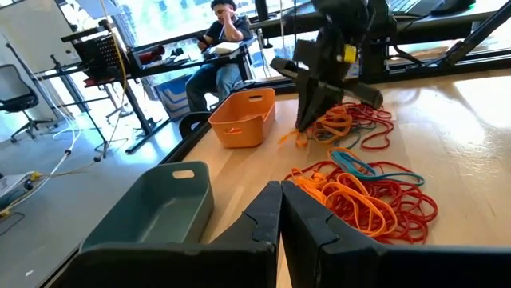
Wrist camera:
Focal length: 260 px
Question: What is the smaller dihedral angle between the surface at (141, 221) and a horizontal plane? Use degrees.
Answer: 76

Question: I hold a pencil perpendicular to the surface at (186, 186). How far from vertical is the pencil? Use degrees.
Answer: 79

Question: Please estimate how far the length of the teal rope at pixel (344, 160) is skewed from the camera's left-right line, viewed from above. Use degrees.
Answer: 42

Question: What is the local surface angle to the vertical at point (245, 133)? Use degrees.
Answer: 0

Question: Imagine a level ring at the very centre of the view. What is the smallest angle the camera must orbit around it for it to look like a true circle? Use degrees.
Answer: 62

